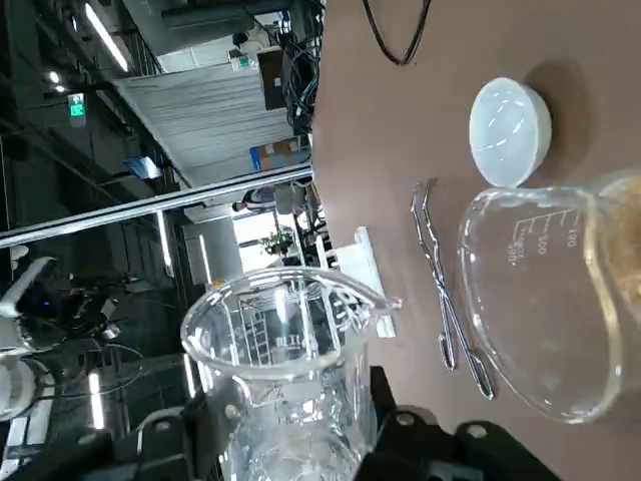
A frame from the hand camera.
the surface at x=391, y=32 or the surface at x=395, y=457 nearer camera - the surface at x=395, y=457
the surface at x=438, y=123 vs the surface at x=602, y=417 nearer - the surface at x=602, y=417
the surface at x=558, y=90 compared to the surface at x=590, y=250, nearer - the surface at x=590, y=250
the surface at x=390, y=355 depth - 800 millimetres
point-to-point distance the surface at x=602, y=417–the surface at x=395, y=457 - 237 millimetres
